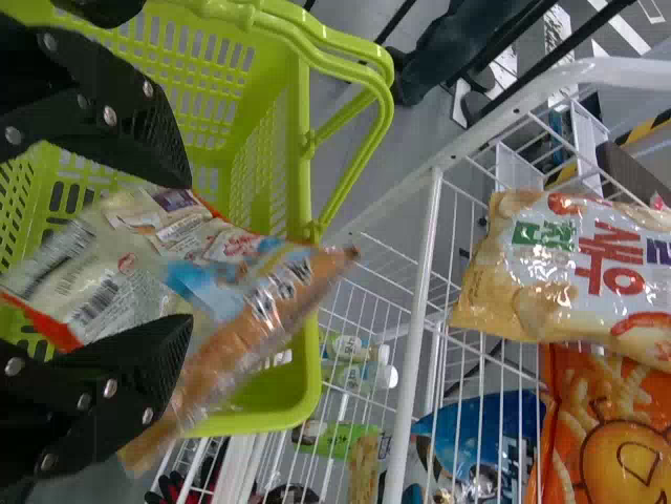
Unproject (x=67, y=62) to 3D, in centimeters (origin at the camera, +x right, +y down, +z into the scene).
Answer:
(-6.5, -4.5, 9.8)

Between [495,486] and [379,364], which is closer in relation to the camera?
[495,486]

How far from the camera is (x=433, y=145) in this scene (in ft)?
7.391

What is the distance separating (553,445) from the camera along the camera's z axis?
1.153ft

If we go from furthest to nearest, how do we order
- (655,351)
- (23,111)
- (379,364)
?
(379,364) → (655,351) → (23,111)

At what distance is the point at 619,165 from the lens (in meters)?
1.232

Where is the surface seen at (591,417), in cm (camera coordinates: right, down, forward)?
(20.9, 13.9, 33.9)

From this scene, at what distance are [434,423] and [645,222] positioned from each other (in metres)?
0.295

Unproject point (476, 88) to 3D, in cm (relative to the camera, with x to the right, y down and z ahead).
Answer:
(87.3, -103.2, 263.5)

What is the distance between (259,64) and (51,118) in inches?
15.11

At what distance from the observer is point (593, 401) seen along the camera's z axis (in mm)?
344

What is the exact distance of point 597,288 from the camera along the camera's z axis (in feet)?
1.076

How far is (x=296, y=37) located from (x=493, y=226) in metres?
0.286

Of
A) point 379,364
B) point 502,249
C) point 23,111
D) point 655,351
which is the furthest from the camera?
point 379,364

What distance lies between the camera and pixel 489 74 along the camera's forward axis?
2.754 metres

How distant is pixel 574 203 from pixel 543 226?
0.044m

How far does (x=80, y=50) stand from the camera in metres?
0.102

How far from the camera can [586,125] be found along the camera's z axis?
208.5 centimetres

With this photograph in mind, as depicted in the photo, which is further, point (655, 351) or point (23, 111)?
point (655, 351)

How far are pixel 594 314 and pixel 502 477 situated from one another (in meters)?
0.204

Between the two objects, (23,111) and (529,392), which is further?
(529,392)

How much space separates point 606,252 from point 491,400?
209mm

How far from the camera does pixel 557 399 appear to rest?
0.372 metres
